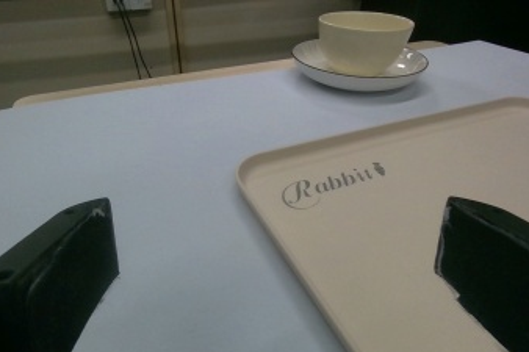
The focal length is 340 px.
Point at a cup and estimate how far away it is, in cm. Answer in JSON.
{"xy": [363, 36], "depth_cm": 40.4}
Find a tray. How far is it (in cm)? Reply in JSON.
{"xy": [348, 191], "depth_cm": 27.1}
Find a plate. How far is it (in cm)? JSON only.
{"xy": [305, 52], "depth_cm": 51.1}
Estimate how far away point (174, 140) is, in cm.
34.9
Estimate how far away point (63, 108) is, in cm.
41.4
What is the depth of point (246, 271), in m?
0.216
